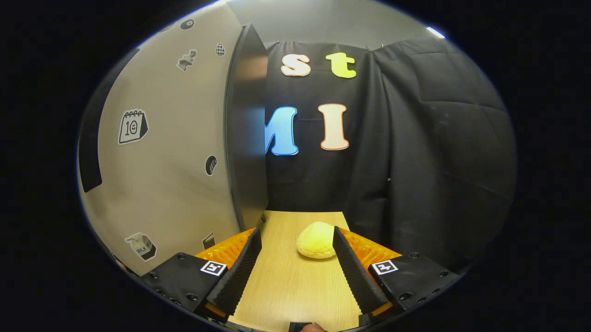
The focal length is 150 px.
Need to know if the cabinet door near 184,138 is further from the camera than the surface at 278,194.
no

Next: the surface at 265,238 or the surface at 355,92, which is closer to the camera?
the surface at 265,238

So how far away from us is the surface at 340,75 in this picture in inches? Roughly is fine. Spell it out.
thirty inches

